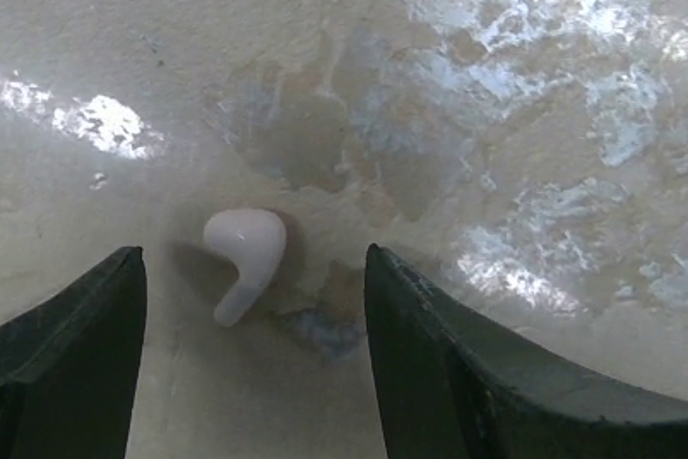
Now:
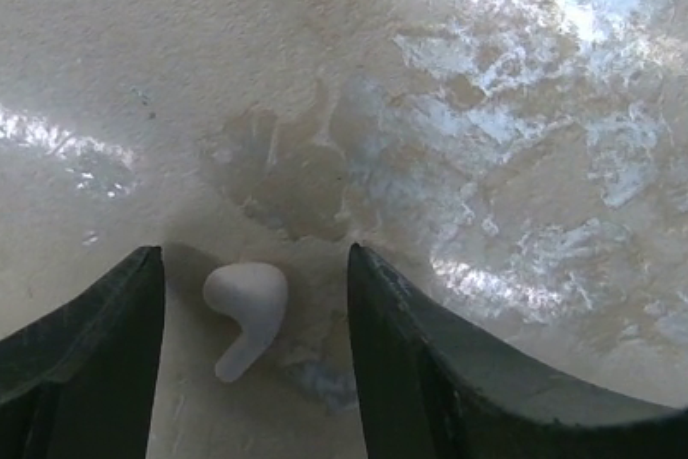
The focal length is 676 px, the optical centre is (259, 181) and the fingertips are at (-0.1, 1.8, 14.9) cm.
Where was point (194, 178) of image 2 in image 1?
[199, 126]
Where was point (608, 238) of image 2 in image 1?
[605, 198]
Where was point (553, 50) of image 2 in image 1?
[555, 8]
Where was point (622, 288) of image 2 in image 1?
[617, 249]
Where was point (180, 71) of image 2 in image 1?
[189, 19]
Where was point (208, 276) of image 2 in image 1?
[209, 220]
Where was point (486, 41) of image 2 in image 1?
out of view
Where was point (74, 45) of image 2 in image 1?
out of view
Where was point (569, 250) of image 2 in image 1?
[565, 209]
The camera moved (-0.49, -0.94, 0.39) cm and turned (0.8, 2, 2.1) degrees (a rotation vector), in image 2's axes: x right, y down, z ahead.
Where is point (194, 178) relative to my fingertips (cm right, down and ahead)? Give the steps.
Same point in image 1: (199, 126)
Lens distortion: small
Without the rotation = (199, 126) rotated by (-0.8, -2, -2.1) degrees = (173, 138)
Disparity in y = 138 − 178 = -40 px
Pixels from centre = 138 − 181 = -43 px
Depth = (focal length × move down − pixels from centre × move ahead) ÷ disparity = (676 × (-0.94) − (-43) × 0.39) ÷ (-40) = (-635.44 − (-16.77)) ÷ (-40) = -618.67 ÷ (-40) = 15.5 cm
Right of the camera = (x − centre x) × depth ÷ focal length = (194 − 259) × 15.5 ÷ 676 = -1.5 cm
Down from the camera = (y − centre y) × depth ÷ focal length = (178 − 181) × 15.5 ÷ 676 = -0.1 cm
From the fingertips = (right, down, depth) − fingertips = (-1.5, -0.1, 15.5) − (-0.1, 1.8, 14.9) = (-1.4, -1.9, 0.6) cm
Would closing now pinch that exact spot? no
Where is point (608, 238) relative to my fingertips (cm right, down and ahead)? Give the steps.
Same point in image 1: (605, 198)
Lens distortion: small
Without the rotation = (605, 198) rotated by (-0.8, -2, -2.1) degrees = (576, 195)
Disparity in y = 195 − 238 = -43 px
Pixels from centre = 195 − 181 = 14 px
Depth = (focal length × move down − pixels from centre × move ahead) ÷ disparity = (676 × (-0.94) − 14 × 0.39) ÷ (-43) = (-635.44 − 5.46) ÷ (-43) = -640.9 ÷ (-43) = 14.9 cm
Right of the camera = (x − centre x) × depth ÷ focal length = (608 − 259) × 14.9 ÷ 676 = 7.7 cm
Down from the camera = (y − centre y) × depth ÷ focal length = (238 − 181) × 14.9 ÷ 676 = 1.3 cm
From the fingertips = (right, down, depth) − fingertips = (7.7, 1.3, 14.9) − (-0.1, 1.8, 14.9) = (7.8, -0.5, 0.0) cm
Would closing now pinch that exact spot? no
